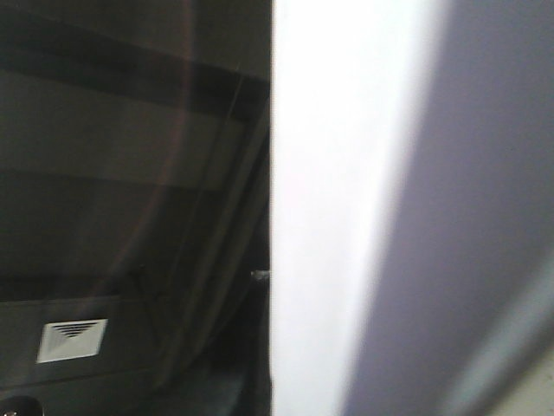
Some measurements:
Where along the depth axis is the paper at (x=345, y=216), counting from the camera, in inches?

2.0

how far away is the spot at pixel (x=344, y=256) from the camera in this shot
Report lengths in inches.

2.0

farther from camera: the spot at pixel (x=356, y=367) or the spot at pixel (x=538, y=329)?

spot at pixel (x=538, y=329)

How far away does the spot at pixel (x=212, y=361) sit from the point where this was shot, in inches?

3.2

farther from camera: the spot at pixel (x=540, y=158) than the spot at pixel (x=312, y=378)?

No

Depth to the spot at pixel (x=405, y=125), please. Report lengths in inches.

1.7

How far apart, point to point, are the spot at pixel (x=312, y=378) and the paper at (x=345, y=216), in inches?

1.0

